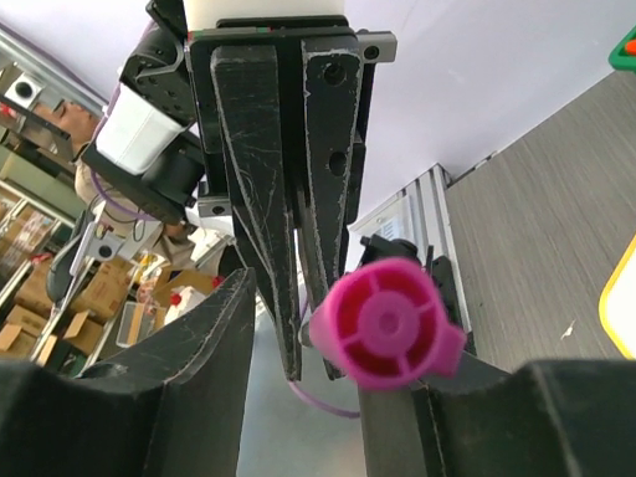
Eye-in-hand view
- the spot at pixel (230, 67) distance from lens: 6 in
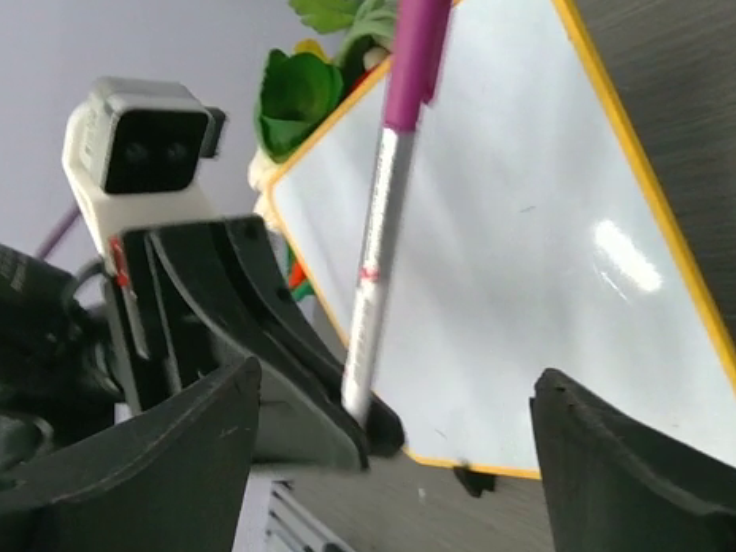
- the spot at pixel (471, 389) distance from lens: 17 in
